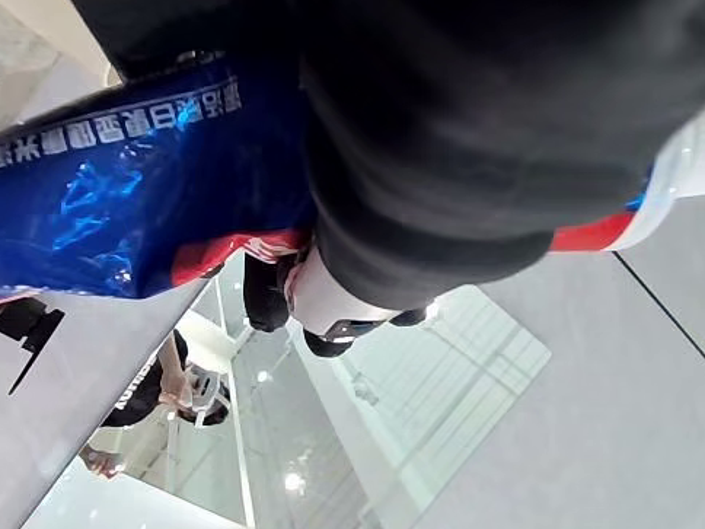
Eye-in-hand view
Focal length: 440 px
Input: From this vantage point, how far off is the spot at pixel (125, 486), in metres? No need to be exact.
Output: Roughly 0.67 metres from the viewpoint.
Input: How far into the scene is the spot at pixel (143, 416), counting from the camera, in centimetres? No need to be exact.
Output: Maybe 64 centimetres.
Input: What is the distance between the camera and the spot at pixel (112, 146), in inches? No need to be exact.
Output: About 3 inches.
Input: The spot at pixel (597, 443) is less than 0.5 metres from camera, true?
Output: nope
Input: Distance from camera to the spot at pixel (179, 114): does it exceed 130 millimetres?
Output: nope
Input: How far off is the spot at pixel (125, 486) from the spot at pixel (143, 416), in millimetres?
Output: About 131 millimetres, straight-line.
